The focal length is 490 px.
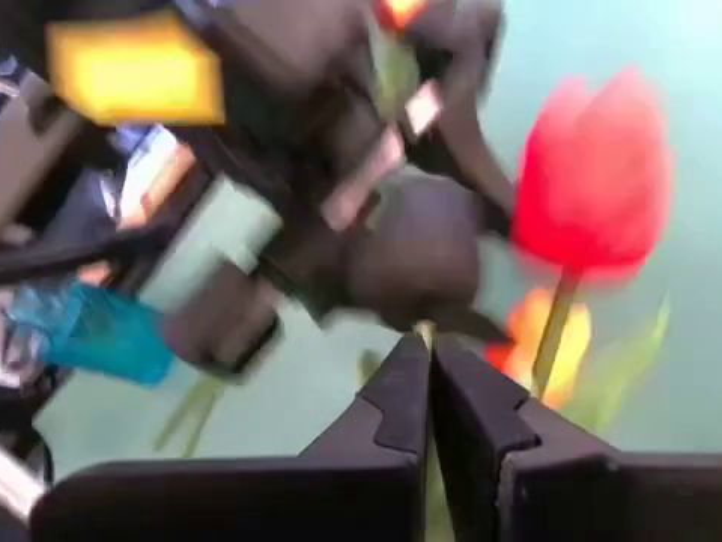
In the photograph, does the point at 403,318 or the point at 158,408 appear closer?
the point at 403,318

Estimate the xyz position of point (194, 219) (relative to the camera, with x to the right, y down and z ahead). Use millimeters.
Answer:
(-148, -47, 447)

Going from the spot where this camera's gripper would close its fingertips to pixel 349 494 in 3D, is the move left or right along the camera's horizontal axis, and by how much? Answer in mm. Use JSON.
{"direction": "left", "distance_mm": 18}

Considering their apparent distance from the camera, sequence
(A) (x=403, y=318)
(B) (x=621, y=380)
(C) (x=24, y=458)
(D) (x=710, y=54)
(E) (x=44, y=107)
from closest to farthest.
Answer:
1. (A) (x=403, y=318)
2. (B) (x=621, y=380)
3. (D) (x=710, y=54)
4. (C) (x=24, y=458)
5. (E) (x=44, y=107)

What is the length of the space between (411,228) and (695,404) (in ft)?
0.39

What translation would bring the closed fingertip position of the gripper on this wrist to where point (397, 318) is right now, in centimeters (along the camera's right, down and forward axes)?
(-0.5, -0.3, 5.0)

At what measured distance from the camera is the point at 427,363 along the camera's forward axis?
3.42 inches

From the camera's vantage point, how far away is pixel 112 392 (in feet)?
1.40

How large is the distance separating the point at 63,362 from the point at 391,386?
0.35 meters

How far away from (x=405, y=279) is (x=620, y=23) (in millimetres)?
211

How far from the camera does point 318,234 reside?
0.16m

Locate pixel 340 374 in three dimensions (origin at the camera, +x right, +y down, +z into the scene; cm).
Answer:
(-1.1, 5.7, 27.4)

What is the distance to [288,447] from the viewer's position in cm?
27.8

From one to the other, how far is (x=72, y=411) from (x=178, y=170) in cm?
24.3

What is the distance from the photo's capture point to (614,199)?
12.1cm

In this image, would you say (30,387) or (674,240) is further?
(30,387)

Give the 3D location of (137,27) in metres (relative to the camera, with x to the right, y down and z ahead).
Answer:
(-0.067, -0.073, 0.150)

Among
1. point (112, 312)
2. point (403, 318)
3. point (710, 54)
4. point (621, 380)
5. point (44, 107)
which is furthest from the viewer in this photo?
point (44, 107)

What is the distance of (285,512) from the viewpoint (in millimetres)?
36

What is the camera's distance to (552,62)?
26.7cm

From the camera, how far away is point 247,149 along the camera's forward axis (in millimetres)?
172

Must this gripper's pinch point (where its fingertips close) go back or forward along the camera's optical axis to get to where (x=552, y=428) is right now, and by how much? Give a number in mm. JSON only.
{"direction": "back", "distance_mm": 44}

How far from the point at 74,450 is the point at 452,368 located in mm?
452

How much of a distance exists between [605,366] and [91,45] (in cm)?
20.8

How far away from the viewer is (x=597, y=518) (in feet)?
0.13

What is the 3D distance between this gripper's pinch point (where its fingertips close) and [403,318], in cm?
4.9

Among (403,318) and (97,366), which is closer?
(403,318)
